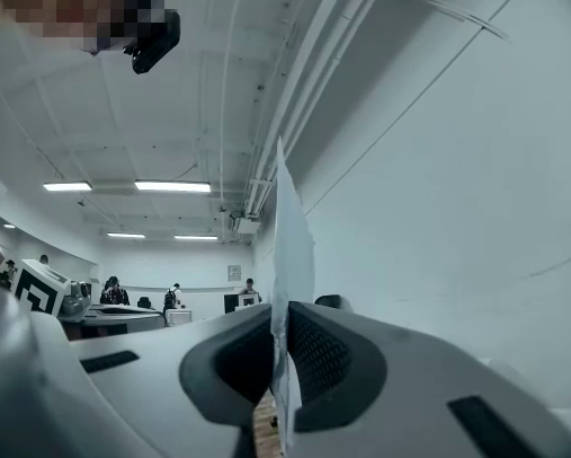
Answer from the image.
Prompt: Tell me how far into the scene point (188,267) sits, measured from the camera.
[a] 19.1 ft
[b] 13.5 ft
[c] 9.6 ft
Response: a

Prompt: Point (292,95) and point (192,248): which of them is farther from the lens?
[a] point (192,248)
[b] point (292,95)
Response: a

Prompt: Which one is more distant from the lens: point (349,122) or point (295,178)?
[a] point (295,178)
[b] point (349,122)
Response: a

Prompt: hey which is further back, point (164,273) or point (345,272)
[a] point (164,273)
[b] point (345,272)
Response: a

